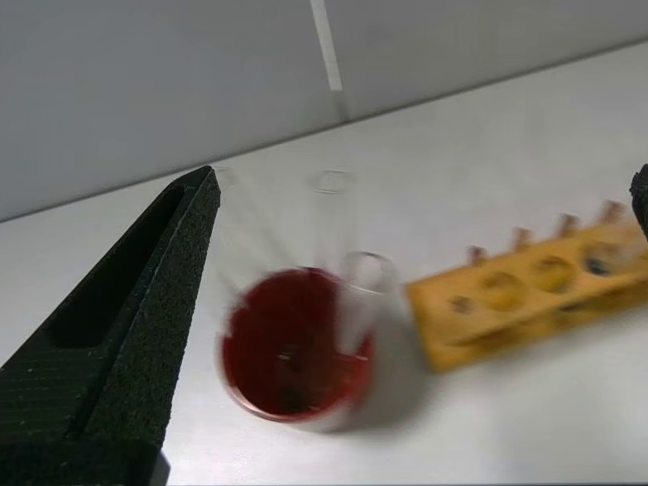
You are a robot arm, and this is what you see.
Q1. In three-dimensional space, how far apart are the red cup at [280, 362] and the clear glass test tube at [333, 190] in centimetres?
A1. around 14.4 cm

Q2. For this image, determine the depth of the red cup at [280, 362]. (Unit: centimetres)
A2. around 34.1 cm

